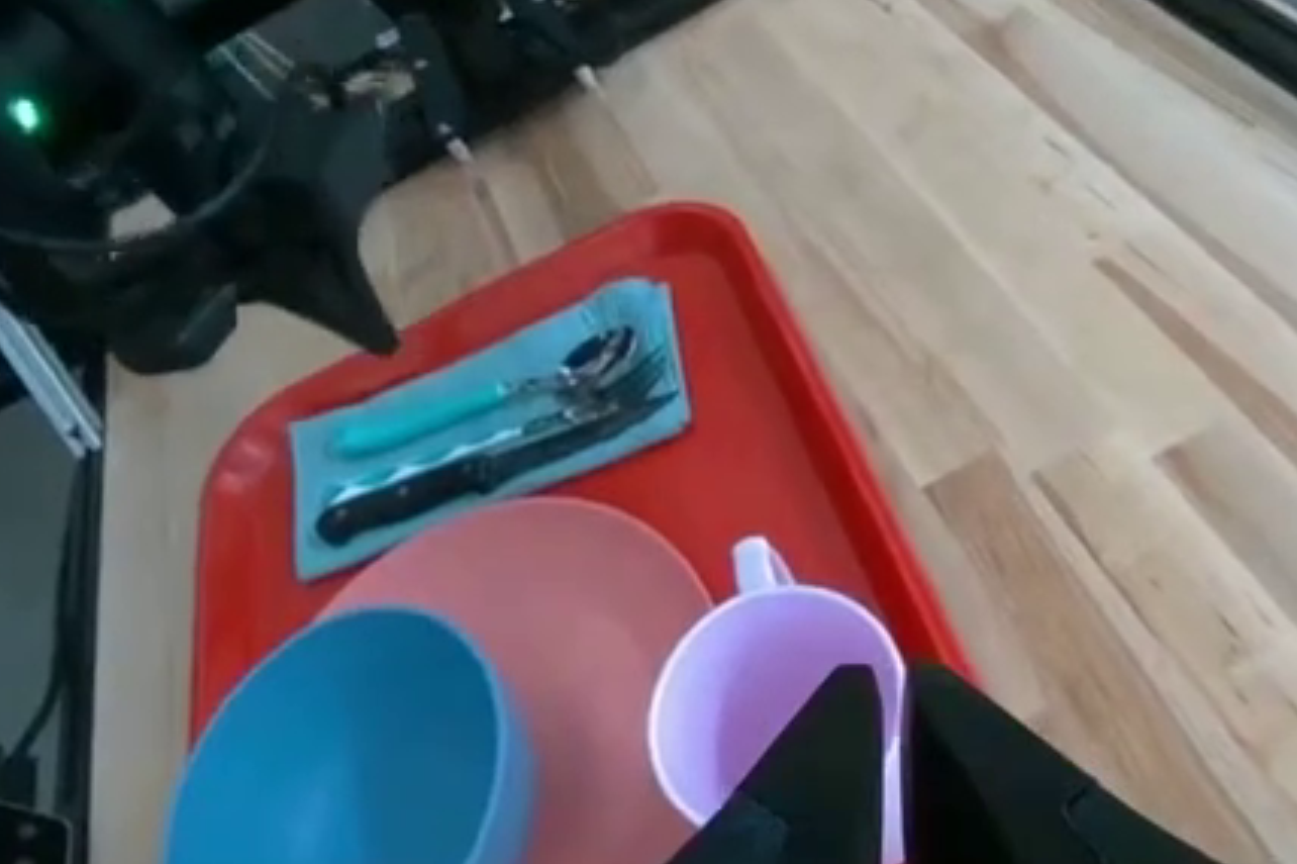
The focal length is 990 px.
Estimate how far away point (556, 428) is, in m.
0.524
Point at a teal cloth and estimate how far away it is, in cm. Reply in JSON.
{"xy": [631, 304], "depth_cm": 55.9}
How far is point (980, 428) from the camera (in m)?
0.456
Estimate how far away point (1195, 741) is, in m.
0.357
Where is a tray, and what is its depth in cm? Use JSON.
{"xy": [765, 471], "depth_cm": 47.6}
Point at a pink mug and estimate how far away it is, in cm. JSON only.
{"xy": [765, 647], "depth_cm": 35.1}
